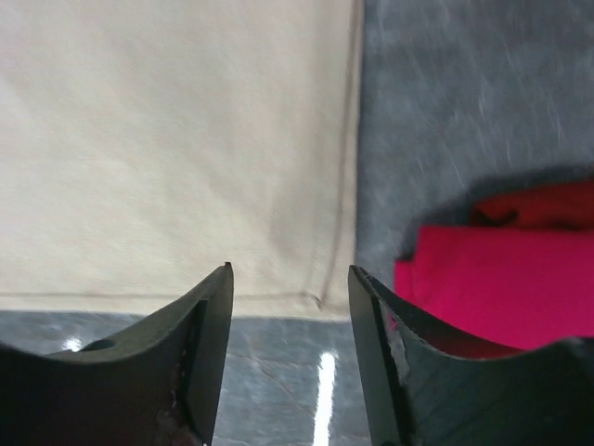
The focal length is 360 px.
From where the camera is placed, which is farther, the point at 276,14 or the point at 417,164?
the point at 417,164

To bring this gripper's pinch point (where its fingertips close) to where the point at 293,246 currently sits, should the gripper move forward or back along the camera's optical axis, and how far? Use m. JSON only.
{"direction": "forward", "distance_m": 0.046}

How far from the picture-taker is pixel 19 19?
0.16 metres

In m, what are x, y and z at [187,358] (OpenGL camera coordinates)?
(-0.025, -0.031, -0.084)

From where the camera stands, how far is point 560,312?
16.3 centimetres

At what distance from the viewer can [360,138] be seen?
0.17m

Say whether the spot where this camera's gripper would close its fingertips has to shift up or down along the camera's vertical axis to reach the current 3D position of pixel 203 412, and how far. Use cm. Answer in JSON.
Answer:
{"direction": "down", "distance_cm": 3.1}

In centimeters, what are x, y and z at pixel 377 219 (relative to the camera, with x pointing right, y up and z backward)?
(4.3, 0.2, -18.9)

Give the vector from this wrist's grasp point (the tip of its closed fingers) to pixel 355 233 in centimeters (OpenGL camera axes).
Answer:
(3.4, 1.6, -4.3)

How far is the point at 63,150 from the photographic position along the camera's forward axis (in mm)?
180

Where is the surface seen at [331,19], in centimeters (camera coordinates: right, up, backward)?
(1.6, 8.9, -15.7)

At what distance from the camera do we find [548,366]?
38 mm

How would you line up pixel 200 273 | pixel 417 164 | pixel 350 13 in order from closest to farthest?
pixel 350 13, pixel 417 164, pixel 200 273

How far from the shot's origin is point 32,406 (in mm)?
40

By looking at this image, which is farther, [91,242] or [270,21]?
[91,242]

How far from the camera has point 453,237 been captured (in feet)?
0.56

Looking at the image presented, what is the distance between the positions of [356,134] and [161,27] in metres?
0.10

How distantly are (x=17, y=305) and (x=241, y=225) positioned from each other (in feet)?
0.47

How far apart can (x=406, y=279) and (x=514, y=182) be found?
0.07m

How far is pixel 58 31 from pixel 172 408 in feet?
0.56

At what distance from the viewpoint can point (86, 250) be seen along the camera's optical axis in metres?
0.20

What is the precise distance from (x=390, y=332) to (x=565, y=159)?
0.503ft

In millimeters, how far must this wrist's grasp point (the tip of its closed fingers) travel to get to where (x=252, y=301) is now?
67

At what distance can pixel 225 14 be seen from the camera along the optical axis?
15.7 centimetres

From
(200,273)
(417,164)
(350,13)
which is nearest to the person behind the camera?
(350,13)

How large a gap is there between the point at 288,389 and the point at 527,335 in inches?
5.50

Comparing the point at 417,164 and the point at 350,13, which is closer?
the point at 350,13
